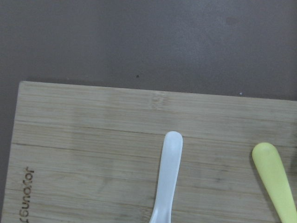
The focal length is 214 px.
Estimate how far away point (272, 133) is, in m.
0.195
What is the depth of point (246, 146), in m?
0.196
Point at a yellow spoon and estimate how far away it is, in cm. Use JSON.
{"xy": [274, 176], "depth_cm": 18.3}
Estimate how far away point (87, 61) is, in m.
0.231
